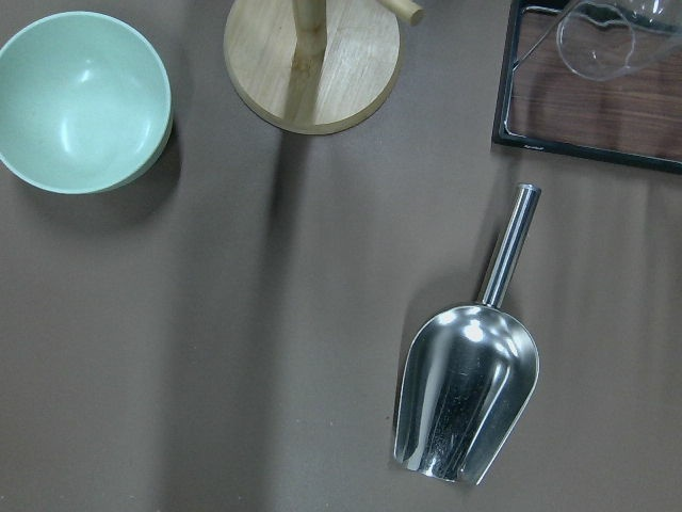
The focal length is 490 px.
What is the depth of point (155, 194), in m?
0.406
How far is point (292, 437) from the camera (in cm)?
39.5
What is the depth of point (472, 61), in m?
0.421
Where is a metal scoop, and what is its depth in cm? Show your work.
Pixel: (470, 378)
Edge pixels: (443, 311), (538, 365)
Span in pixels = sqrt((538 - 443)^2 + (365 - 311)^2) = 109 px
True span: about 8.0 cm
Distance = focal length * true span / span in pixels = 490 * 8.0 / 109 = 36.0 cm
